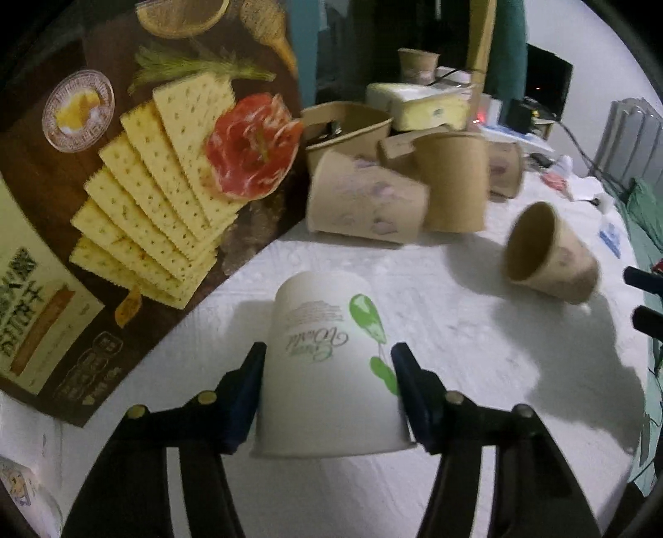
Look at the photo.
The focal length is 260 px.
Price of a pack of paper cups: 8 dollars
**Question:** Tell me the distance between pixel (191, 390) and the white tablecloth @ (456, 352). In mm, please. Just the number.
**Answer:** 186

**Question:** distance camera the white paper cup @ (332, 373)
In mm, please. Just the number.
**Answer:** 81

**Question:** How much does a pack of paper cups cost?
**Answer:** 8 dollars

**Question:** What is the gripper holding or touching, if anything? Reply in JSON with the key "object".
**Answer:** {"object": "white paper cup"}

**Question:** camera to the white tablecloth @ (456, 352) distance pls
In mm, please. Just the number.
**Answer:** 155

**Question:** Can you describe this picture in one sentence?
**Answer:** A black two-fingered gripper is around an upside-down white paper cup with a green leaf design, over a white-covered table with several brown paper cups and a large cracker package.

**Question:** Between pixel (474, 302) and the white paper cup @ (332, 373), what's the distance? In mm, please. Just the number.
**Answer:** 148

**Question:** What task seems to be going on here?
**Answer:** The gripper seems to be picking up or placing a paper cup on the table.

